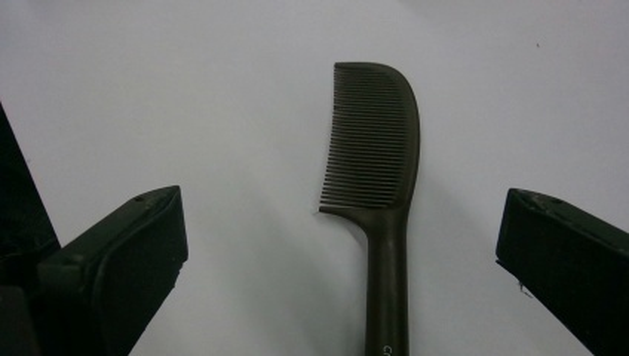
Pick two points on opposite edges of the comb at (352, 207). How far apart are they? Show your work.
True size ≈ 4.6 cm
Edge pixels: (319, 206), (408, 211)
Apparent size = √((408 − 319)² + (211 − 206)²) = 89 px
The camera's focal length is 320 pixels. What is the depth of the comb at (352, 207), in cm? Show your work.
Distance = focal length × true size / apparent size = 320 × 4.6 / 89 = 16.5 cm
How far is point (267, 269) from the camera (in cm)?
16.2
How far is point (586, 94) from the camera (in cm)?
20.7
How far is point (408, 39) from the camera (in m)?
0.224
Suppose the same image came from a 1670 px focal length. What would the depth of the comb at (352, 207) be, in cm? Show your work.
Distance = focal length × true size / apparent size = 1670 × 4.6 / 89 = 86.3 cm
